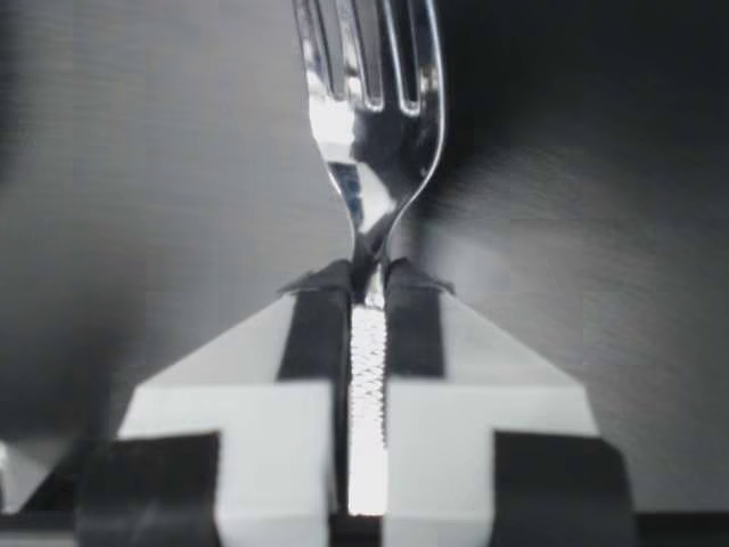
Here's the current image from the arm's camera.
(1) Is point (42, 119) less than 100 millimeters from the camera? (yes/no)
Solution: No.
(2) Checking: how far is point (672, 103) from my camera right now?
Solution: I'd say 14.0 centimeters.
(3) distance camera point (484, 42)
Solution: Point (484, 42) sits about 14.5 centimeters away.
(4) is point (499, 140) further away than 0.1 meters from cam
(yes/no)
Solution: Yes.
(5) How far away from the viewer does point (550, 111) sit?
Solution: About 14.8 centimeters.
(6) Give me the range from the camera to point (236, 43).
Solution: Maybe 16.1 centimeters.
